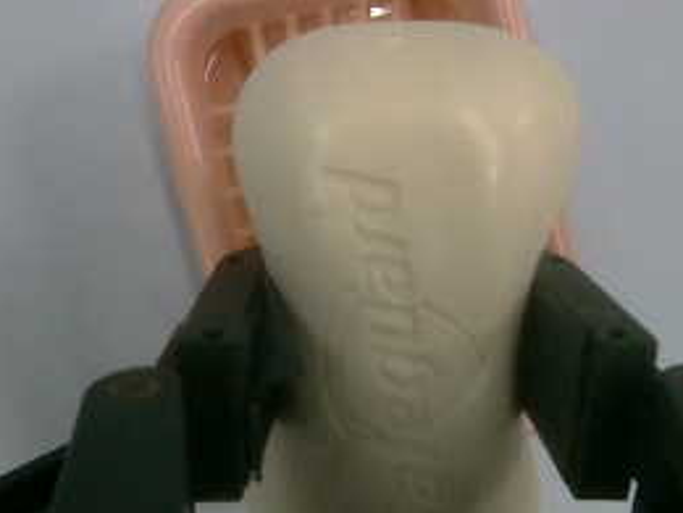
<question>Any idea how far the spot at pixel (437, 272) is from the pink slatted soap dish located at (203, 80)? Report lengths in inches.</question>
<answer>3.3 inches.</answer>
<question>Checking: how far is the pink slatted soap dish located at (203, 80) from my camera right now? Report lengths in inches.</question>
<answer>5.2 inches.</answer>
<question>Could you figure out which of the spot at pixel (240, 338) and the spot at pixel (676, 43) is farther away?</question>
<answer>The spot at pixel (676, 43).</answer>
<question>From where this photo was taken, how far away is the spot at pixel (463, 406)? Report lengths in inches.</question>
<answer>3.3 inches.</answer>
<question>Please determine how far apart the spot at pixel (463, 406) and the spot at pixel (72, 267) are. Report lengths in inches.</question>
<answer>4.6 inches.</answer>
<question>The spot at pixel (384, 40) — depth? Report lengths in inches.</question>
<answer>3.1 inches.</answer>
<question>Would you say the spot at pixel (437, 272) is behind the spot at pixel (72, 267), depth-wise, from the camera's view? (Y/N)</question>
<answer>N.</answer>
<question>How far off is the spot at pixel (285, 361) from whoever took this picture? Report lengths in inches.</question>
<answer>3.3 inches.</answer>
